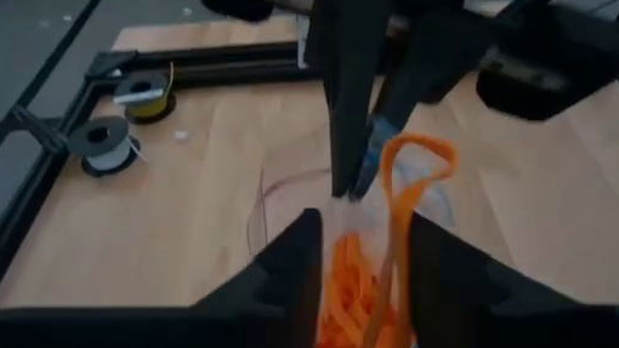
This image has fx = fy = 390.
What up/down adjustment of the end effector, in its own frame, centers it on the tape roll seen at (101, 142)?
down by 0.077 m

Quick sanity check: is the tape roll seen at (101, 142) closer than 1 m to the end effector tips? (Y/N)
Y

